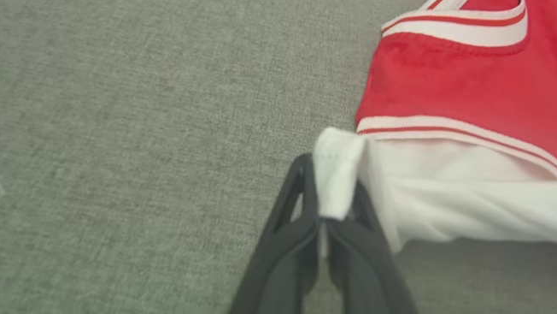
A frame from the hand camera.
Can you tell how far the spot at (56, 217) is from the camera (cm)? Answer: 14.6
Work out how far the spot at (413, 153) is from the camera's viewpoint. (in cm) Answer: 16.7
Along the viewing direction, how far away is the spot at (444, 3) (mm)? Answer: 250
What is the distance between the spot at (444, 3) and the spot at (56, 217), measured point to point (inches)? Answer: 9.2
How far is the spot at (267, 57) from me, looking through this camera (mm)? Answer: 207
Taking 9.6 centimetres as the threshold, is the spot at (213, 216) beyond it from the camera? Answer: yes
